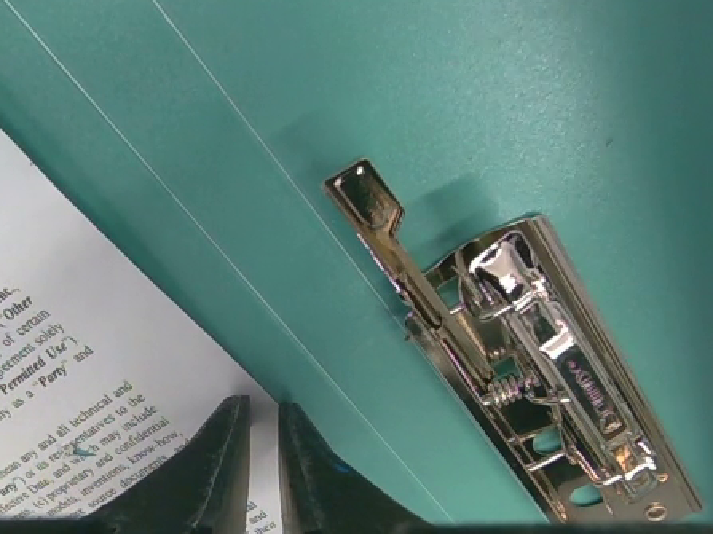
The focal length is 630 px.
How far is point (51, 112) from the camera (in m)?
0.117
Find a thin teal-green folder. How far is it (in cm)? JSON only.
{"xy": [605, 93], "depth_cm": 11.1}
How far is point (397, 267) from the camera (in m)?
0.122
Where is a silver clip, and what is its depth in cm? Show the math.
Pixel: (527, 353)
Endpoints: (449, 383), (589, 300)
Apparent size = √((589 − 449)² + (383 − 300)²) = 163 px
Real size ≈ 3.2 cm
Distance from the camera = focal length × real size / apparent size = 630 × 3.2 / 163 = 12.4 cm
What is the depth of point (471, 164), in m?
0.118
